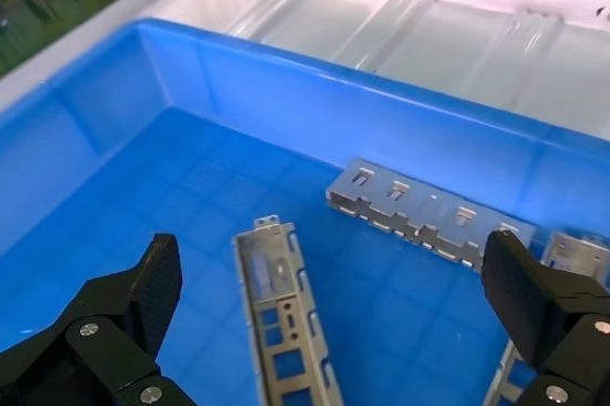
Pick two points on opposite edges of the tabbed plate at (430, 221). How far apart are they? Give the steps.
Real size ≈ 3.6 cm
Edges: (418, 245), (440, 189)
Size in the image = √((440 − 418)² + (245 − 189)²) = 60 px
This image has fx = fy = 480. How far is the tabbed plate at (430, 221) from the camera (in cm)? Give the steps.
Depth = focal length × real size / size in the image = 480 × 3.6 / 60 = 28.8 cm
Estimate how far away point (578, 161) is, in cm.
22.3
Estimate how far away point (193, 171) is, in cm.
34.1
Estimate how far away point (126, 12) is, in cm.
52.8
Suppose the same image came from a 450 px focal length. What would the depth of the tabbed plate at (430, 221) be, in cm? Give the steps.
Depth = focal length × real size / size in the image = 450 × 3.6 / 60 = 27.0 cm
